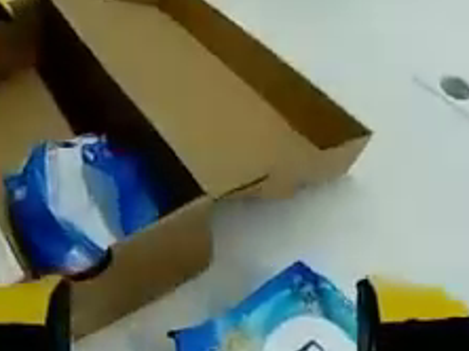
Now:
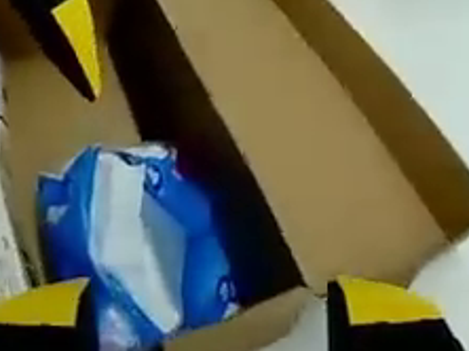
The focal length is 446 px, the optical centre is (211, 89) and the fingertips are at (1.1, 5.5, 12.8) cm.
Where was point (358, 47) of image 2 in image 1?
[242, 38]
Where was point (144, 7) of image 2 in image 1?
[62, 36]
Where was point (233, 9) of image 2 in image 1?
[134, 26]
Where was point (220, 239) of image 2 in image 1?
[144, 187]
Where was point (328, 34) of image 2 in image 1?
[216, 33]
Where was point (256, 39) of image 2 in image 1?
[156, 45]
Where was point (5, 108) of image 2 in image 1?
out of view
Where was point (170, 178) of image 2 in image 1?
[102, 155]
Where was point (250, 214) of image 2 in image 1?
[161, 161]
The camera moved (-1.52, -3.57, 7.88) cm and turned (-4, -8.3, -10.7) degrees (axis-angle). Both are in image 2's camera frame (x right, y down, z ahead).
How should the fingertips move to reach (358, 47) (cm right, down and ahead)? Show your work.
Same point in image 1: (242, 38)
Lens distortion: too large to triangulate
Depth ≈ 33.6 cm
Right of the camera ≈ 11.5 cm
Down from the camera ≈ -3.3 cm
From the fingertips = (right, down, depth) - fingertips = (11.5, -3.3, 33.6) - (1.1, 5.5, 12.8) = (10.4, -8.8, 20.8) cm
Between the fingers? no
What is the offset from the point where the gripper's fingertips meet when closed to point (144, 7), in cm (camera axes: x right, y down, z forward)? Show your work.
Same point in image 1: (62, 36)
Lens distortion: too large to triangulate
Depth ≈ 31.1 cm
Right of the camera ≈ -4.8 cm
Down from the camera ≈ -5.8 cm
From the fingertips = (right, down, depth) - fingertips = (-4.8, -5.8, 31.1) - (1.1, 5.5, 12.8) = (-5.9, -11.3, 18.3) cm
Between the fingers? no
